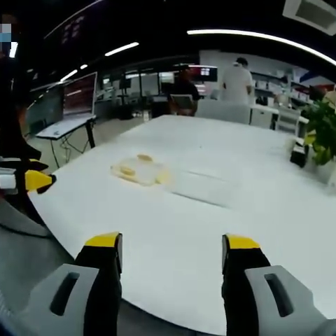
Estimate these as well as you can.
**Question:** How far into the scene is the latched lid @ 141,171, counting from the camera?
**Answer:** 45.0 centimetres or so.

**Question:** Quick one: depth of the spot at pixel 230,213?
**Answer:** Estimated at 30.0 centimetres.

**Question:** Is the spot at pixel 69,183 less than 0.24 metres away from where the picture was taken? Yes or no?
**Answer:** No

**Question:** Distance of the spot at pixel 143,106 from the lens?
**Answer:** It's roughly 489.2 centimetres from the lens.

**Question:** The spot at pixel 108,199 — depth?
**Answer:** It's about 35.8 centimetres away.

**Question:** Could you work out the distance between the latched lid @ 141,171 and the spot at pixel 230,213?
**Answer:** 28.4 centimetres

